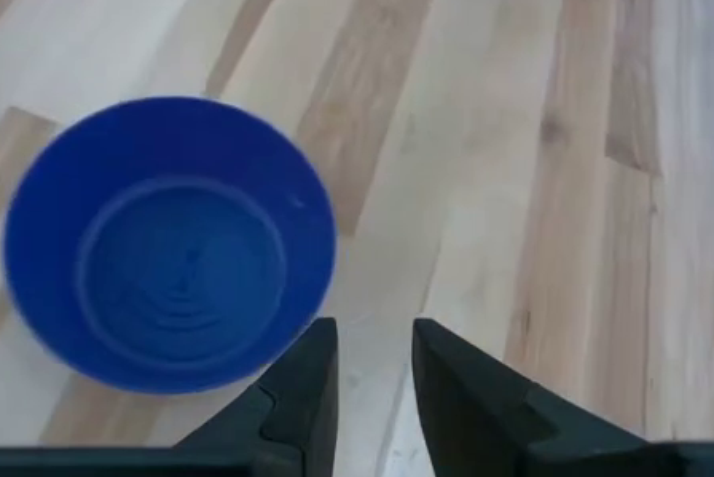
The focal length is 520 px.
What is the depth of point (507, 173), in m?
0.29
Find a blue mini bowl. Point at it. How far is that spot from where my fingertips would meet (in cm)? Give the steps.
Where the fingertips would meet: pixel (375, 334), depth ≈ 10.9 cm
Blue mini bowl: pixel (169, 228), depth ≈ 23.2 cm
Forward = object depth - fingertip depth = 23.2 - 10.9 = 12.3 cm
Right of the fingertips ≈ -8.0 cm
Down from the fingertips ≈ -2.6 cm
Total distance = sqrt(forward^2 + right^2 + down^2) = sqrt(12.3^2 + (-8.0)^2 + (-2.6)^2) = 14.9 cm
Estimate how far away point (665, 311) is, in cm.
27.3
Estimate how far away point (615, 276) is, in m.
0.28
